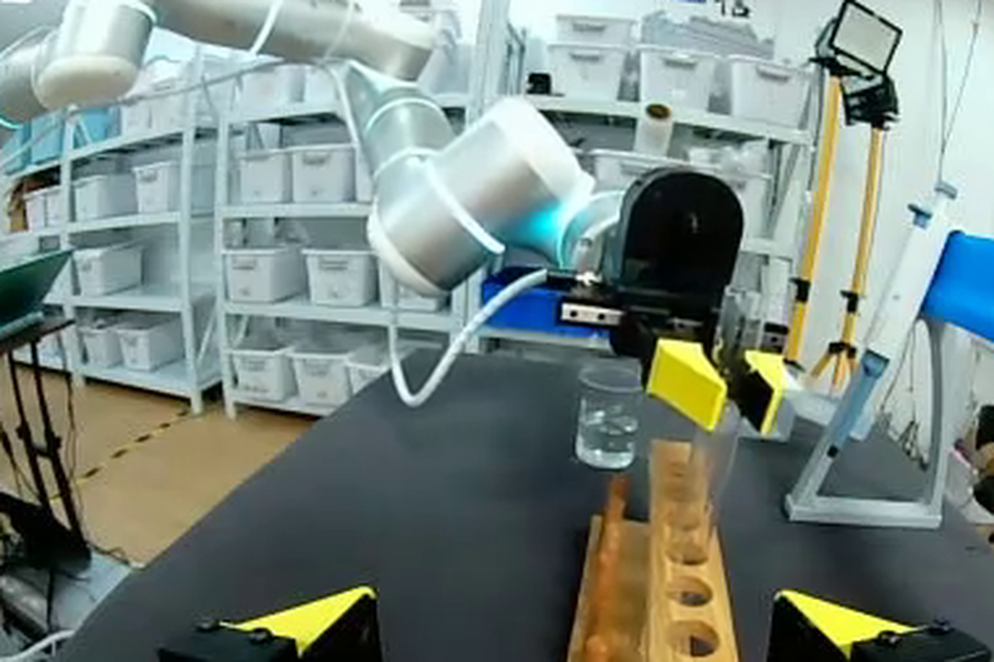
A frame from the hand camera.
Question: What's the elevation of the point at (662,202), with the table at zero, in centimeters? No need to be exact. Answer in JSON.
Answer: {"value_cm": 24}

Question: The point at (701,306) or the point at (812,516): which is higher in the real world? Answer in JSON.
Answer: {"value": "point at (701,306)"}

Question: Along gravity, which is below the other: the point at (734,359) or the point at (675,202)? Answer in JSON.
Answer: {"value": "point at (734,359)"}

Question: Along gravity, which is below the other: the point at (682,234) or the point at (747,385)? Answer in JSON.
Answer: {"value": "point at (747,385)"}

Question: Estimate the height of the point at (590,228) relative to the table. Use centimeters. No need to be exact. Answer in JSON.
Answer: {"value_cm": 22}

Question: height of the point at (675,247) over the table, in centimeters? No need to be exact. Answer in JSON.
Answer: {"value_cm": 22}

